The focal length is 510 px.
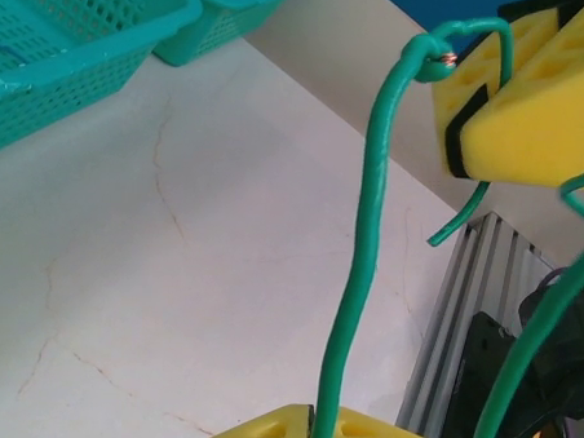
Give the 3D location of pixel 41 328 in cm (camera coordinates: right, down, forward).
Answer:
(-15.0, 6.6, 30.5)

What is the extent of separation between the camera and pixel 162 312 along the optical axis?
0.351m

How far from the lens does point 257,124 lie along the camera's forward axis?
1.791 feet

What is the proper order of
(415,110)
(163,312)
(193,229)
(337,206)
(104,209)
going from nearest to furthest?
1. (163,312)
2. (104,209)
3. (193,229)
4. (337,206)
5. (415,110)

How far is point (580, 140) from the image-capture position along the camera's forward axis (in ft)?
0.402

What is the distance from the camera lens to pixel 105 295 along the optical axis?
33.9 centimetres

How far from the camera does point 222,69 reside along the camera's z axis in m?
0.580

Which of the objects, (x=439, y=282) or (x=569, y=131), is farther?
(x=439, y=282)

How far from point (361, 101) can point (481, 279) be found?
0.289m

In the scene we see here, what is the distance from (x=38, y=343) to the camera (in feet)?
0.978

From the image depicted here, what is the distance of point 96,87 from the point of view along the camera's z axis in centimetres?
40.6

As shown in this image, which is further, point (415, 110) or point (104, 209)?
point (415, 110)

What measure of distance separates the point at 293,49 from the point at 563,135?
2.036 feet

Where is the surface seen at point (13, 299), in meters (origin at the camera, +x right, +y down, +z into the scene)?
(-0.168, 0.049, 0.308)

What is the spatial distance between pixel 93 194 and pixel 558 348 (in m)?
0.356

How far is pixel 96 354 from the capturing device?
1.019ft

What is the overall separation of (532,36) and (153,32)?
0.929 ft

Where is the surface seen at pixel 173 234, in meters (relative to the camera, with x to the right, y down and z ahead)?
(-0.092, 0.012, 0.399)

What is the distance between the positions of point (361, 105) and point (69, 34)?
1.234 feet

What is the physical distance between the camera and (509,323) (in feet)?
1.791

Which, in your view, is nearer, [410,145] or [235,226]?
[235,226]

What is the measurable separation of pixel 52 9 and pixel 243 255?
0.284 meters

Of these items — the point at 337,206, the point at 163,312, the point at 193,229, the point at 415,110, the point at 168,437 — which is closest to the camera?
the point at 168,437
